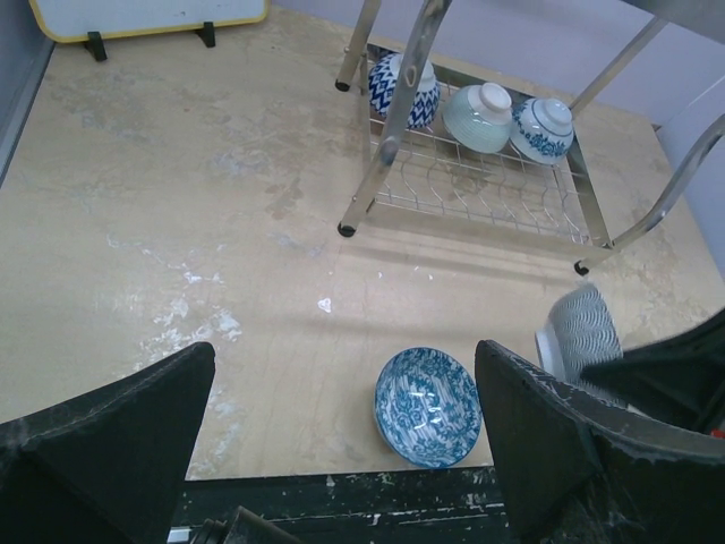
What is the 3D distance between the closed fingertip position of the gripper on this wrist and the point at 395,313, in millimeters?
392

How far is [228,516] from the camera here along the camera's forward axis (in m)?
0.39

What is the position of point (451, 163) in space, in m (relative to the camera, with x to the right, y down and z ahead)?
(0.130, -0.175, 0.689)

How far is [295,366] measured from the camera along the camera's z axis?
46.7cm

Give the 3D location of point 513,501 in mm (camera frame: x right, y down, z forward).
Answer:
(36, 56, 109)

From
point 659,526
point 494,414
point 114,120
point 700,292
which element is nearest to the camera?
point 659,526

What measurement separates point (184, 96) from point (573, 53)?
718mm

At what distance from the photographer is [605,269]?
2.332 ft

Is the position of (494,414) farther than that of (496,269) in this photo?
No

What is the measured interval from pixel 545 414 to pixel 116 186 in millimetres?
521

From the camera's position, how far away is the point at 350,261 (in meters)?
0.55

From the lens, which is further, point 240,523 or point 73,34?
point 73,34

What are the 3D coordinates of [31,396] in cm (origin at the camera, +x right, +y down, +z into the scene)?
(-29.1, 10.4, 37.6)

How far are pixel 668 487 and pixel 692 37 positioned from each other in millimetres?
1076

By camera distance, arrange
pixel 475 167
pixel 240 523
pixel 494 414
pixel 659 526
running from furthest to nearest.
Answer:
pixel 475 167 → pixel 240 523 → pixel 494 414 → pixel 659 526

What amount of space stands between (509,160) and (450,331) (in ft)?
1.16

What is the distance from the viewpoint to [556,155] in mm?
681

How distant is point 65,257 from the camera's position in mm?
433

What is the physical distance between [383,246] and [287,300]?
0.496ft

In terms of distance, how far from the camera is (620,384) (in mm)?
337

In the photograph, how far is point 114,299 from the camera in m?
0.43

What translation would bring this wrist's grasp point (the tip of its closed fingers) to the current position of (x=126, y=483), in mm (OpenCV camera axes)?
(-45, 21, -53)

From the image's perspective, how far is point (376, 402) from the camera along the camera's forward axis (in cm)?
43.6

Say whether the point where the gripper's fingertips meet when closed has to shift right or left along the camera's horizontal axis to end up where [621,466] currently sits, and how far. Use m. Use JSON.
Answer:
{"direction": "right", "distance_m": 0.044}

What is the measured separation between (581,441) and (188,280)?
0.46 metres

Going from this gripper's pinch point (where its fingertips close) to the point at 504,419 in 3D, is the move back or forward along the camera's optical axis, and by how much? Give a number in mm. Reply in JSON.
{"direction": "back", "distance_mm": 34}

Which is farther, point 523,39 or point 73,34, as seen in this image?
point 523,39
